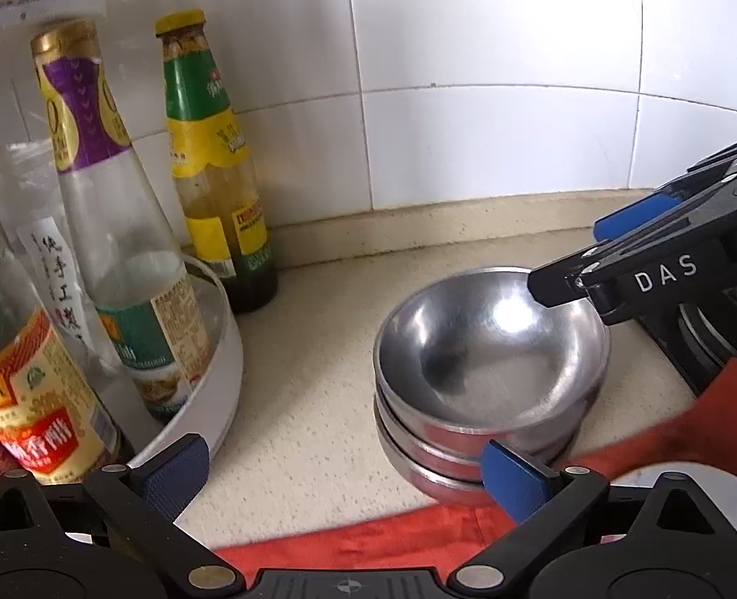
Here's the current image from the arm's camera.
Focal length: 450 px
how far away is pixel (553, 201) from the camera in this shot -> It's roughly 0.476 m from the lens.
In this photo, does pixel (413, 328) lie less than 0.1 m from the point the shot was taken from? Answer yes or no. -> No
Would pixel (17, 108) be more than 0.6 m from the camera in this shot? Answer yes or no. -> No
Relative to the camera, is pixel (456, 288) nearer than pixel (218, 261)? Answer yes or no. -> Yes
How far does the camera sit from pixel (282, 48)? -> 0.358 m or so.
What is the direct line distance between pixel (553, 201) and pixel (218, 261)? -> Estimated: 0.360 m.
Estimate the camera's range to pixel (631, 515). -> Around 0.077 m.
what's the real distance pixel (413, 328) to pixel (456, 288) -> They're about 0.033 m apart.
